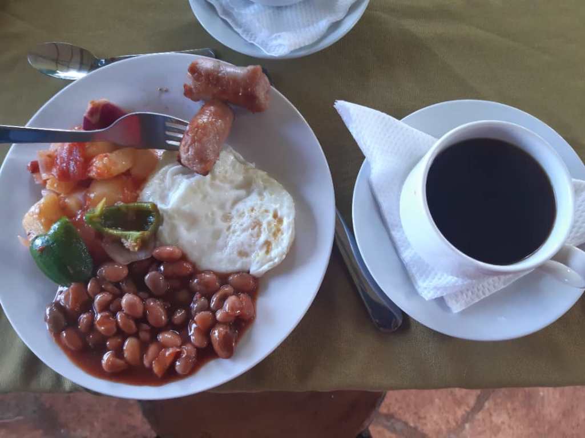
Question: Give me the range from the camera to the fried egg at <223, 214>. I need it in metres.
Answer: 0.524 metres.

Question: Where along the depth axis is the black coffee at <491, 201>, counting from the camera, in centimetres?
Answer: 44.7 centimetres.

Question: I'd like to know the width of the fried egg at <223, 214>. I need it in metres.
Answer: 0.082 metres.

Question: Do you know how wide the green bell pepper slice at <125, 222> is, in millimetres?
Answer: 29 millimetres.

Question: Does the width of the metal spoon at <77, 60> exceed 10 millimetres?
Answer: Yes.

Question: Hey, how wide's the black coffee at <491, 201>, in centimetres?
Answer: 7.1 centimetres.

